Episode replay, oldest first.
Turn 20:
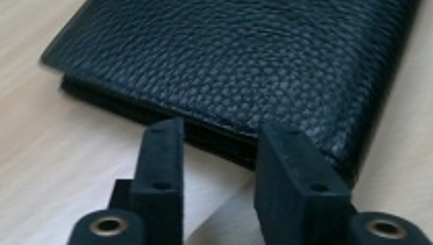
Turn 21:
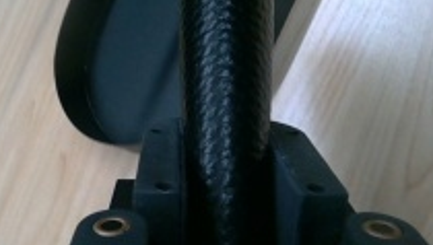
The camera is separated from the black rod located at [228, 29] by 9.6 cm.
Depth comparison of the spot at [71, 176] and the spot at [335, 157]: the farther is the spot at [71, 176].
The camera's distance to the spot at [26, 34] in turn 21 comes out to 38.7 cm.
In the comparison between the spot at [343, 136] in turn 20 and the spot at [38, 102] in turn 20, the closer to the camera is the spot at [343, 136] in turn 20.
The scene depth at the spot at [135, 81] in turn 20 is 13.3 cm.
